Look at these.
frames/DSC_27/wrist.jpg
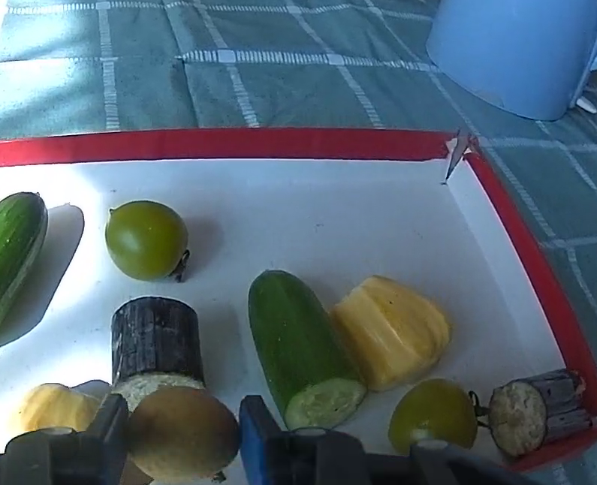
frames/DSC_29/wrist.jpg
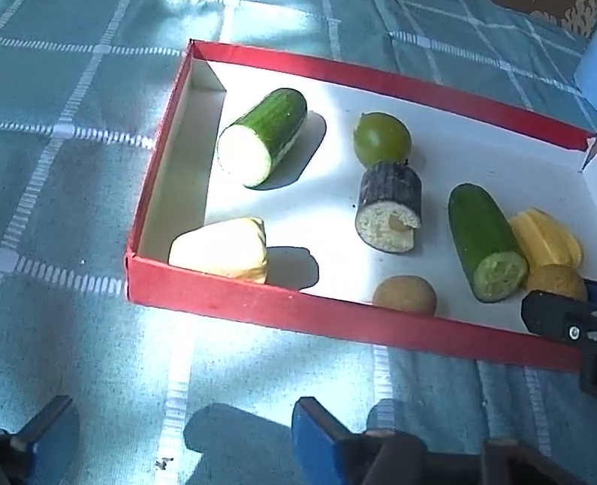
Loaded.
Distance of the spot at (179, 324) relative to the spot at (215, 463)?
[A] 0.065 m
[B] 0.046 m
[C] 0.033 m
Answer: [A]
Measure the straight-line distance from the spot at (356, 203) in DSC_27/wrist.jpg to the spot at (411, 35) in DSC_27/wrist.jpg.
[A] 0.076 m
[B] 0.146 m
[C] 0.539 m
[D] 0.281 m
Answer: [D]
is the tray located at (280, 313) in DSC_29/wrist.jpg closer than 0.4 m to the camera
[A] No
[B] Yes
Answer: [B]
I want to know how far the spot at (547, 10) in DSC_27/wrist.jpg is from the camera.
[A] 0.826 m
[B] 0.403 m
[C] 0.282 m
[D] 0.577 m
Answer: [B]
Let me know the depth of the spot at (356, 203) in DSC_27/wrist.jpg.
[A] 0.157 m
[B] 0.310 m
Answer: [B]
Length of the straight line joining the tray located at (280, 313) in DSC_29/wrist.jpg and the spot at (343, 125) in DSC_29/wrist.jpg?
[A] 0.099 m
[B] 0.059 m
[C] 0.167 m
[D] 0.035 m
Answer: [C]
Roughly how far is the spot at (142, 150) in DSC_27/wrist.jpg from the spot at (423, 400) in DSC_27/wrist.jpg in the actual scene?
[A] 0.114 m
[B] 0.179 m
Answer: [B]
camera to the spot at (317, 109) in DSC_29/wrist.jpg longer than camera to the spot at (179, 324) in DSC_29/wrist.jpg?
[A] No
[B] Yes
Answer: [B]
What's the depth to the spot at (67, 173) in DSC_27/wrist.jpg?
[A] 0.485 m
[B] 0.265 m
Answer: [B]
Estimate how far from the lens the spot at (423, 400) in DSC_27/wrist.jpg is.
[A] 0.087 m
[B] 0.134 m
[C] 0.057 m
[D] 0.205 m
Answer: [D]
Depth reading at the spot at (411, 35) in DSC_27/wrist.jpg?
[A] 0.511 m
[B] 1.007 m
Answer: [A]
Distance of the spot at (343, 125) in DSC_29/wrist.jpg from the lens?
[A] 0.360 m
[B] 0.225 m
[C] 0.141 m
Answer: [A]
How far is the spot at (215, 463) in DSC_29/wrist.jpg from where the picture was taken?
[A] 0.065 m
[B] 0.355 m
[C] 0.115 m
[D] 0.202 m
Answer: [D]
